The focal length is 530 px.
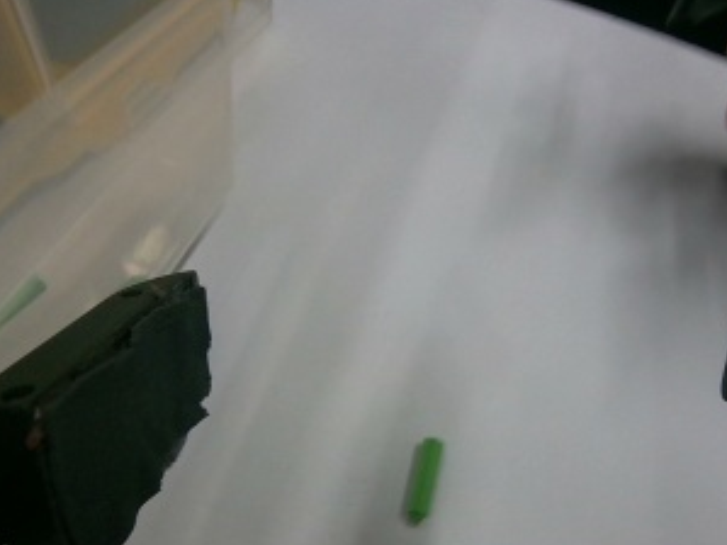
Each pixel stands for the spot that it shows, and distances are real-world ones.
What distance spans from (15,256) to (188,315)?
14.3 centimetres

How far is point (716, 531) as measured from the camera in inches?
6.61

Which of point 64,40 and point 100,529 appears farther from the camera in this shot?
point 64,40

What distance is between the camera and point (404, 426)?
17.7 centimetres

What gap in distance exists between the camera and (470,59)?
0.317 m

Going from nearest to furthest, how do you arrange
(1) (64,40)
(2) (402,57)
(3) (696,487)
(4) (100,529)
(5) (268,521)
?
(4) (100,529), (5) (268,521), (3) (696,487), (1) (64,40), (2) (402,57)

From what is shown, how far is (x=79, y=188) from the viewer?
0.702 feet

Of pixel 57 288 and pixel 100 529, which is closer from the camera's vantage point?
pixel 100 529

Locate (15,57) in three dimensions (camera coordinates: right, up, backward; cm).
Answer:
(-10.6, 6.6, -17.3)

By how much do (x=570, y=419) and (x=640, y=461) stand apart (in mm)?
29

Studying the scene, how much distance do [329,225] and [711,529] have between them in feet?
0.591

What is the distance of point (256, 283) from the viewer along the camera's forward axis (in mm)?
202

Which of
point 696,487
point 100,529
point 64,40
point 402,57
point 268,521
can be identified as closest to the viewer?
point 100,529

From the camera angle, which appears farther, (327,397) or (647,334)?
(647,334)

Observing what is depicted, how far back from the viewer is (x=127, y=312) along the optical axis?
77 millimetres

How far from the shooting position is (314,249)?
21.6 centimetres

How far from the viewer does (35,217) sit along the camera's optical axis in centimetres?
20.4

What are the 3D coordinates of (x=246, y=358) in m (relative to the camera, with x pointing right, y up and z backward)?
(-0.039, -0.029, -0.183)

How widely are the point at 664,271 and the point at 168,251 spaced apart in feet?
0.714

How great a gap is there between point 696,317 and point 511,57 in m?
0.197

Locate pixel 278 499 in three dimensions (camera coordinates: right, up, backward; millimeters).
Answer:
(-25, -67, -158)

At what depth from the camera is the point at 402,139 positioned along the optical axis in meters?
0.264

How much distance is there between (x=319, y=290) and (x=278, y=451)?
0.062 m
